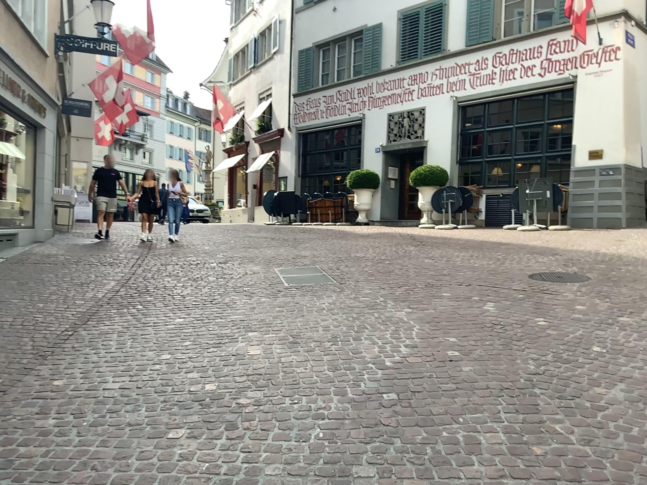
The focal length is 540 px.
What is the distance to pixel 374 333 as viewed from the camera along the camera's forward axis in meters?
4.70

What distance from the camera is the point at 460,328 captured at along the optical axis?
4.79 meters

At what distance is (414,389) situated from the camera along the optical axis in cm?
347

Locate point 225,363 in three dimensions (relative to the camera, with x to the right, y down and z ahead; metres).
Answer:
(-0.69, 0.90, 4.00)

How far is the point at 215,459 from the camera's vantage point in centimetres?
266

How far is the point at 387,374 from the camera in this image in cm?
375

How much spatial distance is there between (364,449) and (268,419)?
63 cm

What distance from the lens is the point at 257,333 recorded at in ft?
15.6

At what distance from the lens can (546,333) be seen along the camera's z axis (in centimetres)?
458

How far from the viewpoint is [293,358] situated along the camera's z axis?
408cm

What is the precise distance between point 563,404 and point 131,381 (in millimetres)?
2788

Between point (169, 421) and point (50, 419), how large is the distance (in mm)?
716

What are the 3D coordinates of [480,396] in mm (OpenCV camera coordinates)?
(1005, 955, 3340)

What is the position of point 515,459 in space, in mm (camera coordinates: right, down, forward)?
(963, 1060, 2629)

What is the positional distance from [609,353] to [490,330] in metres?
0.94

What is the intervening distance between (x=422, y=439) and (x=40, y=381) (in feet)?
8.59

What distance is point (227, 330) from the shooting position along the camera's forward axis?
4840 mm
